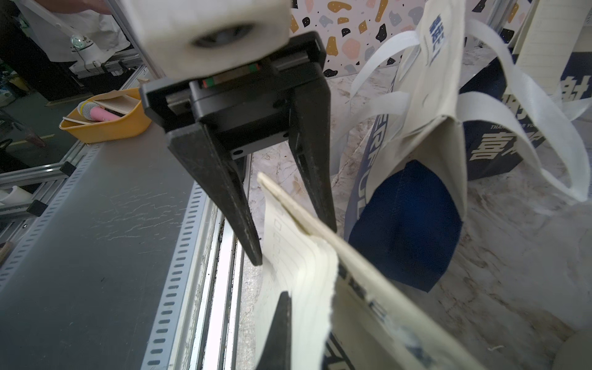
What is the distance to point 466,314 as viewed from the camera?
25.4 centimetres

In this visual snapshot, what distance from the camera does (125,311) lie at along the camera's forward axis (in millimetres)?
322

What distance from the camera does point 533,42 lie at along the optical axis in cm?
21.7

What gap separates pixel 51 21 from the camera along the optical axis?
858 millimetres

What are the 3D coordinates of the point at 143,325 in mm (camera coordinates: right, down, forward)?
(-220, 196, 306)

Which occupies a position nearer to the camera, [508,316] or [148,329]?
[508,316]

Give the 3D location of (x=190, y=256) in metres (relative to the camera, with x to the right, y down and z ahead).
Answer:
(-0.177, 0.117, 0.359)

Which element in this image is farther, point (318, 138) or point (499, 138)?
point (499, 138)

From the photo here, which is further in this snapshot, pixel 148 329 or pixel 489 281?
pixel 148 329

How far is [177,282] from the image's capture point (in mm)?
336

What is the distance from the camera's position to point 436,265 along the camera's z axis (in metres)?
0.202

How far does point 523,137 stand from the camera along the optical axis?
0.119 metres

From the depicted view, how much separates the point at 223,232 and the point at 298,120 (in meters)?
0.312

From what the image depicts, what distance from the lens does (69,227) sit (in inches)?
17.38

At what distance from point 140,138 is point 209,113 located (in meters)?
0.635

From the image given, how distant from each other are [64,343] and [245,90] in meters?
0.459

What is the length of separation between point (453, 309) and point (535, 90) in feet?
0.775
